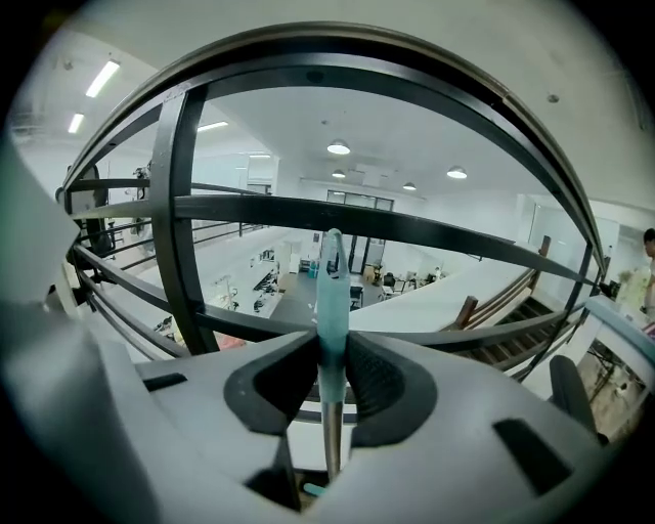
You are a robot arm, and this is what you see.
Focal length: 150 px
Range to the broom located at [331, 297]?

approx. 98 millimeters

For this photo, is the spot at [339, 318] or the spot at [422, 230] closer to the camera?

the spot at [339, 318]

Which is closest to the camera between the spot at [323, 284] and the spot at [248, 334]?

the spot at [323, 284]

How far does the camera sit from the spot at [411, 232]?

approx. 143 millimeters

Is distance camera to the spot at [346, 304] smaller than 40 millimeters? True or false?

false

How far off is the broom located at [331, 297] from the spot at [248, 334]?

approx. 185 millimeters

